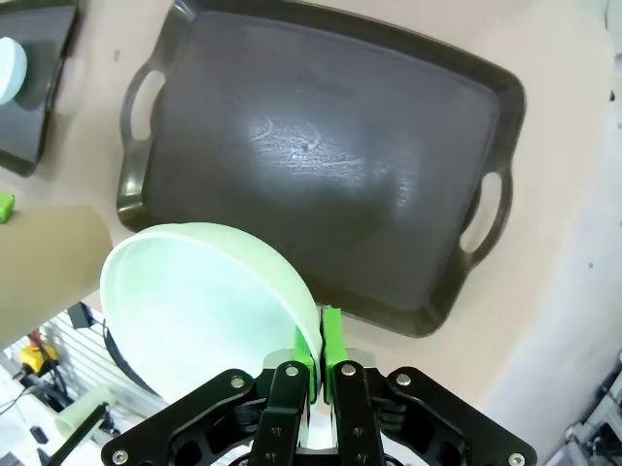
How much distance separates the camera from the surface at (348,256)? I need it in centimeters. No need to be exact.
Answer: About 37cm.
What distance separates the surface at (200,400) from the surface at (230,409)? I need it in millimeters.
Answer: About 9mm.
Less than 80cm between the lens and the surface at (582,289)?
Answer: No.
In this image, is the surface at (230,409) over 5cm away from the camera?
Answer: Yes.
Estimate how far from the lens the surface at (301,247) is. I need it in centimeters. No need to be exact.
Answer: About 37cm.
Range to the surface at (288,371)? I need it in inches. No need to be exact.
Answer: About 4in.
